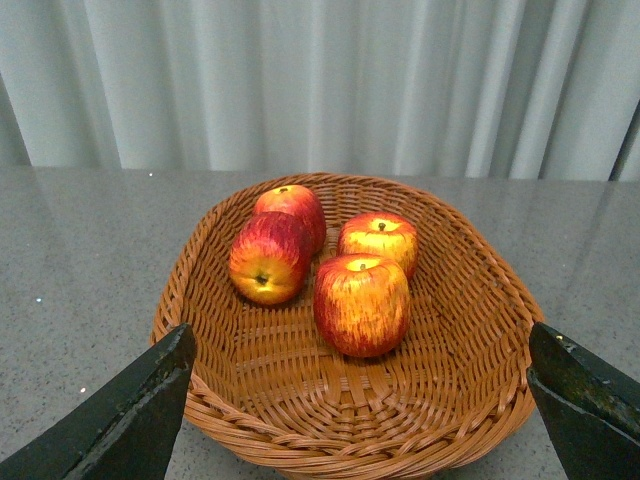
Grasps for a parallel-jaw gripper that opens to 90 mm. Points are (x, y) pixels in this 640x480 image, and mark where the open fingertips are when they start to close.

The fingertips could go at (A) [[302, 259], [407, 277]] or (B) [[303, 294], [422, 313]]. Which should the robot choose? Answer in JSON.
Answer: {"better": "B", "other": "misses"}

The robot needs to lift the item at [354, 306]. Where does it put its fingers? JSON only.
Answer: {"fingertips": [[298, 300], [423, 311]]}

